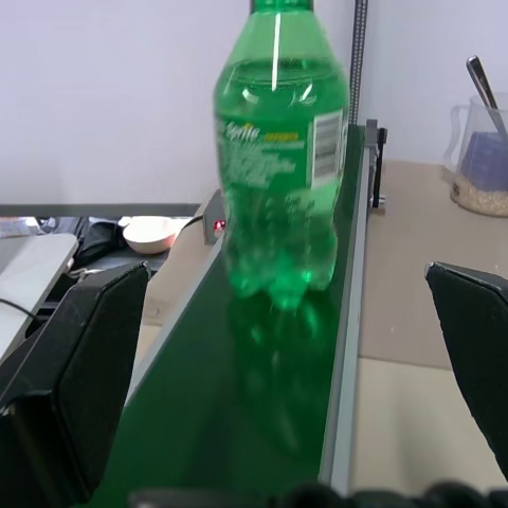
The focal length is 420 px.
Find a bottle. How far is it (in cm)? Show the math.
Location: (282, 170)
Edge pixels: (217, 155), (344, 155)
Size in pixels = 344 - 217 = 127 px
Physical size ≈ 6.1 cm
Depth = focal length × physical size / size in pixels = 420 × 6.1 / 127 = 20.2 cm
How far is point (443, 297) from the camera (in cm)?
9.7
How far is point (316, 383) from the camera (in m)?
0.18
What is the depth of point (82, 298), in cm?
7.5
